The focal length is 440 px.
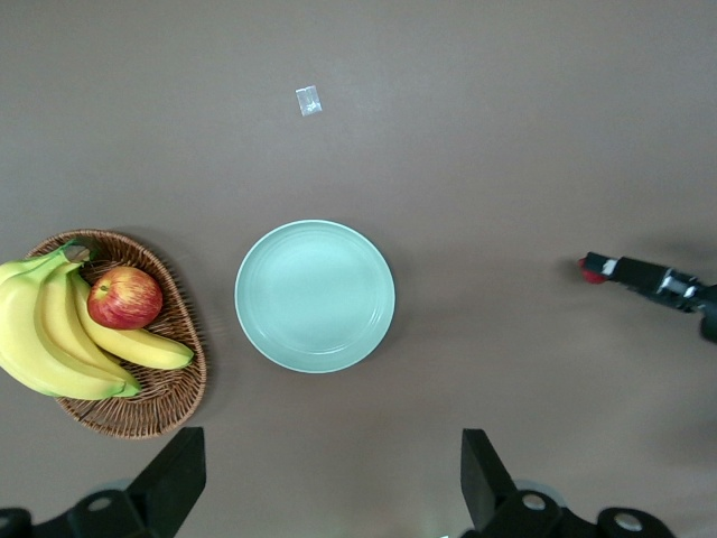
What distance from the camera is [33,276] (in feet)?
1.48

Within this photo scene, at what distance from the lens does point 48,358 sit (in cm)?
46.0

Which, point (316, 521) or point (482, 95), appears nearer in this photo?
point (482, 95)

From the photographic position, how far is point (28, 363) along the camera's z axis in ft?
1.48

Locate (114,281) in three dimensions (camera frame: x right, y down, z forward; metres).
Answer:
(-0.278, 0.009, 0.486)

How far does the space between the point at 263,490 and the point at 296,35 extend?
60.3 cm

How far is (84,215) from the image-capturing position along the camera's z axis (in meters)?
0.53

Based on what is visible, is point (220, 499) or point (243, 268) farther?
point (220, 499)

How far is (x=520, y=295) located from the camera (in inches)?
22.25

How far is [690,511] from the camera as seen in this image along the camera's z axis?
2.102 feet

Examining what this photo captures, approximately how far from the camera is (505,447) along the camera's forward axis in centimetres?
61.4

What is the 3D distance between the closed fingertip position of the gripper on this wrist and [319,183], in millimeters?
406

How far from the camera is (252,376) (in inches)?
22.97

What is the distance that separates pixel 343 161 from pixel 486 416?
39.4cm

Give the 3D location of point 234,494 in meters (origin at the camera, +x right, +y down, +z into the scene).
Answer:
(-0.184, 0.320, 0.625)

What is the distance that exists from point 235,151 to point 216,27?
13.8 cm

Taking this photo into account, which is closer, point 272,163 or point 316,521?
point 272,163

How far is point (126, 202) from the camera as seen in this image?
1.736 feet

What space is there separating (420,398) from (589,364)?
0.771ft

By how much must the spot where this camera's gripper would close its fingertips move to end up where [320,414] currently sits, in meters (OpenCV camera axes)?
(-0.046, 0.131, 0.433)

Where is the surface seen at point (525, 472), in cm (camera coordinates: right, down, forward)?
(23.7, 28.7, 62.3)

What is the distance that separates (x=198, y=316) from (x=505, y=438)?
0.45 meters

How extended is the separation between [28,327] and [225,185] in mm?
257

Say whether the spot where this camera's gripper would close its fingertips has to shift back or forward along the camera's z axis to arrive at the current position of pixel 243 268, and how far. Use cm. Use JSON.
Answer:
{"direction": "forward", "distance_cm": 36.4}

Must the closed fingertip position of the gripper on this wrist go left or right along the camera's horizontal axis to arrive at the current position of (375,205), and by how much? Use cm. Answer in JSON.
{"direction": "right", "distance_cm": 2.7}
